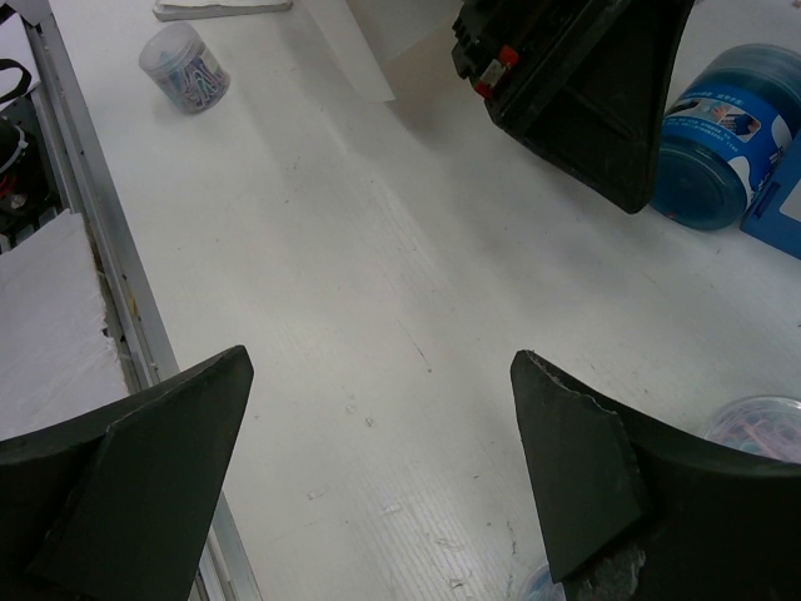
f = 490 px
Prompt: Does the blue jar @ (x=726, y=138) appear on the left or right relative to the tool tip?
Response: Right.

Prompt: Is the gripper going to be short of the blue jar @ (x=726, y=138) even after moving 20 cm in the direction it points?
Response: No.

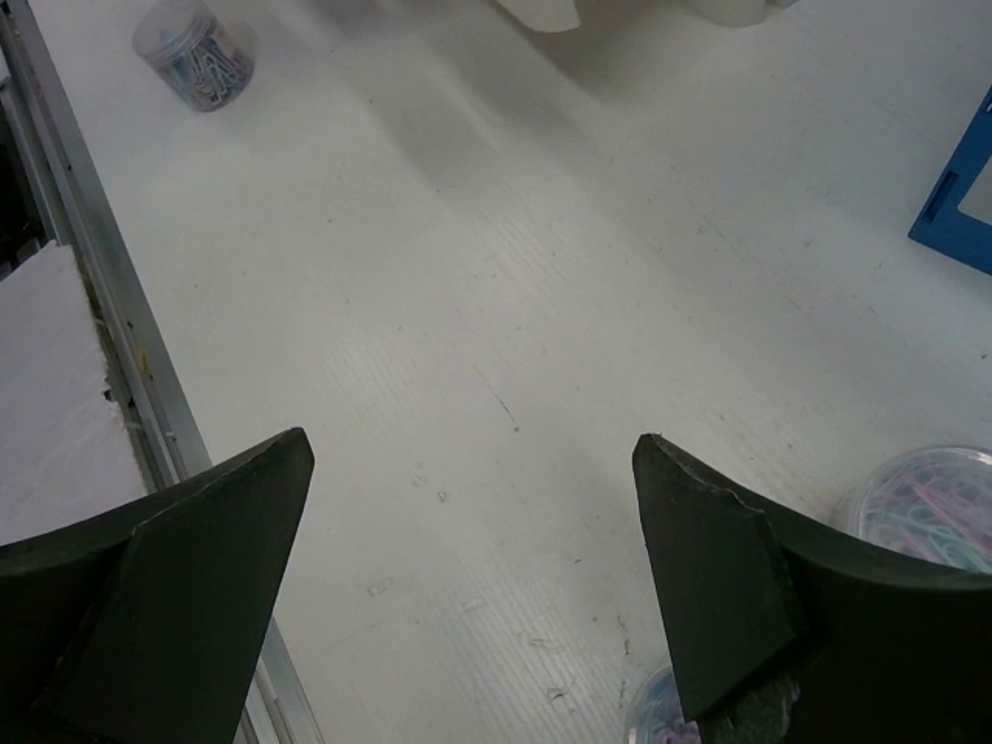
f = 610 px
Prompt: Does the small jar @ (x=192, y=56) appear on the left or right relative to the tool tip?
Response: Left.

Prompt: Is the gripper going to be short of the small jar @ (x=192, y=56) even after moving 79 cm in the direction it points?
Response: No.

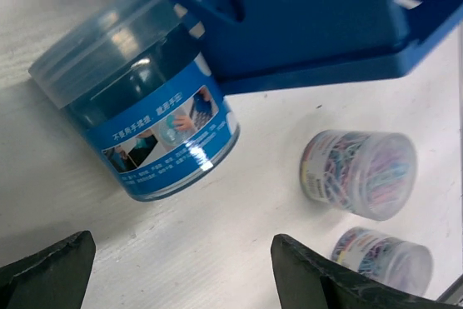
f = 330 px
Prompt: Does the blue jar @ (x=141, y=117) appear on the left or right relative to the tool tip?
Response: Left.

